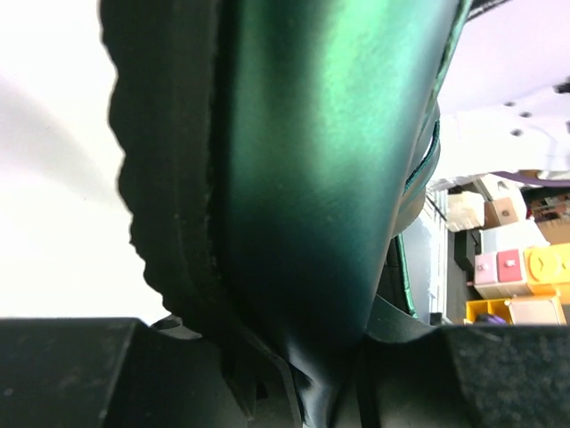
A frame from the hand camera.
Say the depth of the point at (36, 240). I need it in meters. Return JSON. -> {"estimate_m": 0.278}
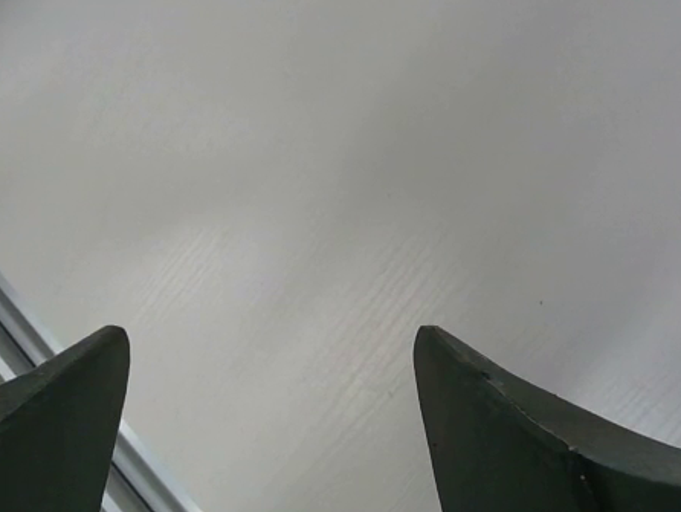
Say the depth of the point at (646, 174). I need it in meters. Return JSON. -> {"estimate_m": 0.303}
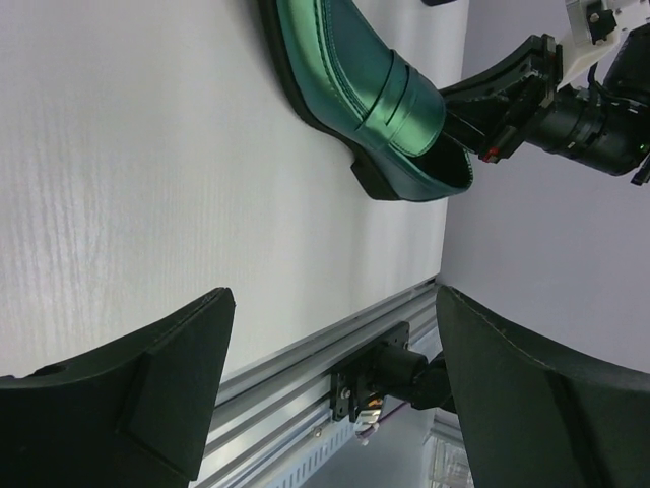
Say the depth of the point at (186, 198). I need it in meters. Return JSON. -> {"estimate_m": 0.256}
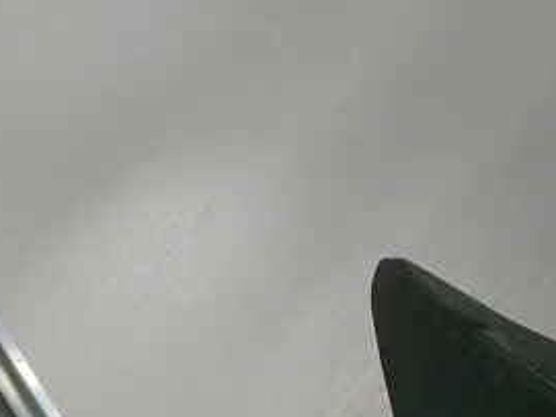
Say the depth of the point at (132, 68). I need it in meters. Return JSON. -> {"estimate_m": 0.464}
